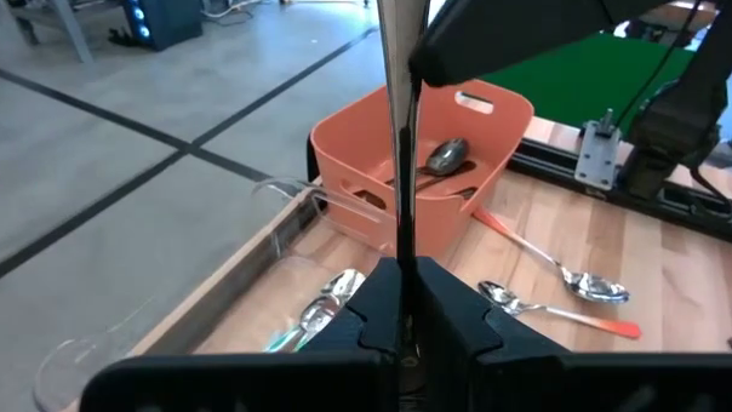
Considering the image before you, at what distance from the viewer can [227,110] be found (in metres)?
2.29

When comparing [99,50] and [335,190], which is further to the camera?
[99,50]

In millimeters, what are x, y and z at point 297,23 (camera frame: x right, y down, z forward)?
(-595, -1590, 3419)

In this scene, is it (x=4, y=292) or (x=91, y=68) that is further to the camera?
(x=91, y=68)

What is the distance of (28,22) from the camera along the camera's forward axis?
2.80 m

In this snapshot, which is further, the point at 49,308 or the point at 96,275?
the point at 96,275

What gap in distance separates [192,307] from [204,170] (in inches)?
64.06

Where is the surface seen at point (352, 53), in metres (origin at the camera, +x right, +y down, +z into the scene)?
(-0.105, -1.154, 2.977)

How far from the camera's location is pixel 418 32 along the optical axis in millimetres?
91

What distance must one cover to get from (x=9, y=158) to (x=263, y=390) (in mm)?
2532

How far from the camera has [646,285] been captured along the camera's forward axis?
0.44m

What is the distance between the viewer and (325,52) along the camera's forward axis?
296.8 cm

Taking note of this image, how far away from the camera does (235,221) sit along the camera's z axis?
1633mm

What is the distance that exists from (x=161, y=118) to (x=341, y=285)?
7.222ft

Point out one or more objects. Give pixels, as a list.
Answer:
- orange bin [417,167]

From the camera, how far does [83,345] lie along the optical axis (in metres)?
1.20

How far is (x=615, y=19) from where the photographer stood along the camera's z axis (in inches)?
3.34

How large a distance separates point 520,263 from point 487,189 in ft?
0.33
